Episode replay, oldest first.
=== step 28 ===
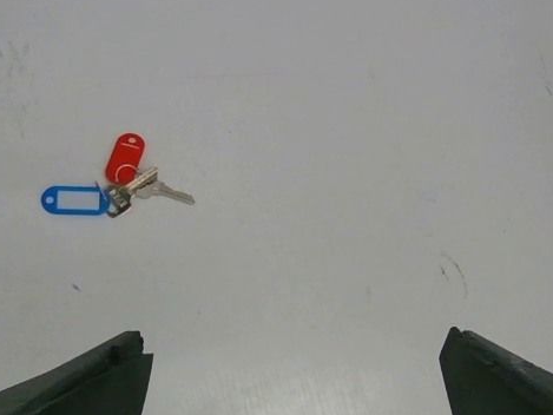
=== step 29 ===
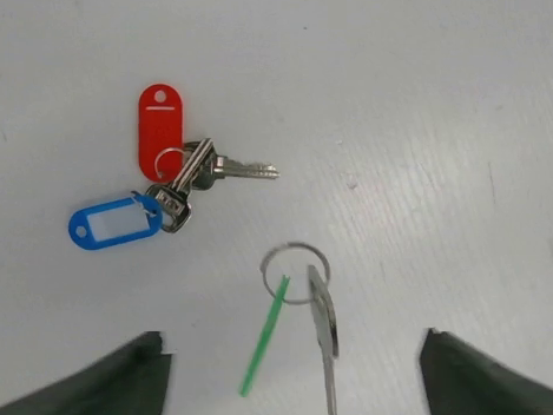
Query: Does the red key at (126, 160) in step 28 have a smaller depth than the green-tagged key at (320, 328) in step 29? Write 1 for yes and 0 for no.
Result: 0
